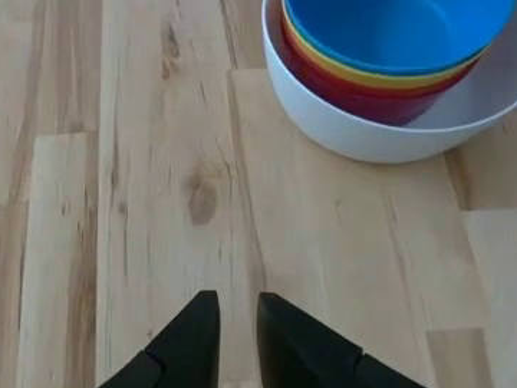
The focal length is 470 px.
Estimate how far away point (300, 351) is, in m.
0.07
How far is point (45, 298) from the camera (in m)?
0.27
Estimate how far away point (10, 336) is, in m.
0.27
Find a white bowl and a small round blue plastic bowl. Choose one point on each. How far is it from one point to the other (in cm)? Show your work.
White bowl: pixel (500, 84), depth ~ 27.2 cm
Small round blue plastic bowl: pixel (398, 26), depth ~ 28.9 cm
Offset across the image ~ 6.7 cm
Depth offset = 28.9 - 27.2 = 1.7 cm
Total distance = sqrt(offset across the image**2 + depth offset**2) = sqrt(6.7**2 + 1.7**2) = 6.9 cm
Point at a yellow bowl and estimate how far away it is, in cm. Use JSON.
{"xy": [362, 78], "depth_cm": 24.2}
